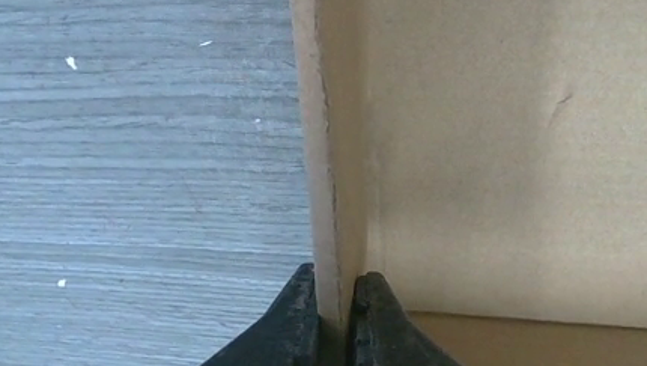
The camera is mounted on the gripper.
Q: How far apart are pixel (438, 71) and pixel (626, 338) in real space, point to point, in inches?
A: About 3.4 inches apart.
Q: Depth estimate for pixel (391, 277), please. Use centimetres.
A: It's 17.2 centimetres away.
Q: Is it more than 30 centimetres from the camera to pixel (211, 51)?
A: No
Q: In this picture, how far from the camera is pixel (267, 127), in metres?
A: About 0.164 metres from the camera.
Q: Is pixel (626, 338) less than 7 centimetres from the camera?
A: No
